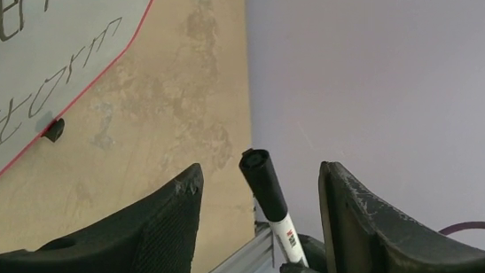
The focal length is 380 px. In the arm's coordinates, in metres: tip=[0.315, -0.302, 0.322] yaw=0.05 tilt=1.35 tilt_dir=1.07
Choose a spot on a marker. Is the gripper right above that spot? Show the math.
Marker: pixel (266, 187)
Where the gripper would land: (268, 170)
Error right in the image ~ 0.000 m
Error up in the image ~ -0.006 m
Image right, in the arm's axes = (cos(yaw), sin(yaw)) = (cos(0.05), sin(0.05)) = (0.999, 0.050)
Image up, in the arm's axes = (-sin(yaw), cos(yaw)) = (-0.050, 0.999)
Move = error right * image right + error up * image up = 0.000 * (0.999, 0.050) + (-0.006) * (-0.050, 0.999) = (0.000, -0.006) m
New position = tip + move = (0.315, -0.302) + (0.000, -0.006) = (0.315, -0.308) m
Length of the move = sqrt(0.000**2 + (-0.006)**2) = 0.006 m
Lined up (within 0.02 m)? 0.006 < 0.02, so yes
